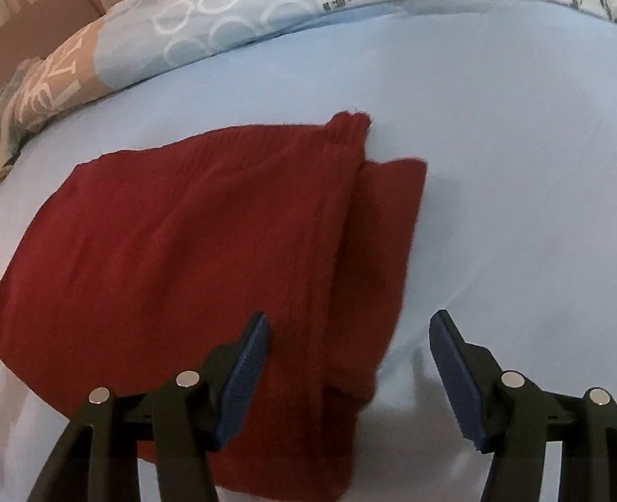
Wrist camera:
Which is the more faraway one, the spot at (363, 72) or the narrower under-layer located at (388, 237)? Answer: The spot at (363, 72).
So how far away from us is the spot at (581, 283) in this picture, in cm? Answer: 13.7cm.
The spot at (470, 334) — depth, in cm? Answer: 14.8cm.
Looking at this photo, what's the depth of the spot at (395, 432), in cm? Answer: 13.4cm.
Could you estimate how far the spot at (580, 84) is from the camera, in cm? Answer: 21.5cm.
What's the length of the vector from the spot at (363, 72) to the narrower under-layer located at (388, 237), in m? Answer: 0.229m.
